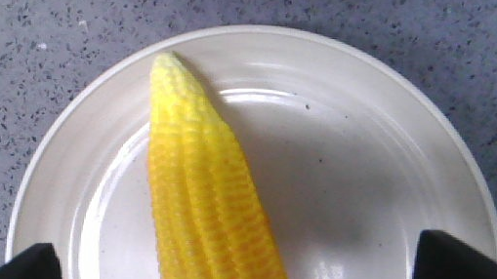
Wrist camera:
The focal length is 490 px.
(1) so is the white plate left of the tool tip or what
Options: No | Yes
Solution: No
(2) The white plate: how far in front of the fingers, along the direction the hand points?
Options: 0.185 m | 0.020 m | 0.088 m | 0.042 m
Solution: 0.088 m
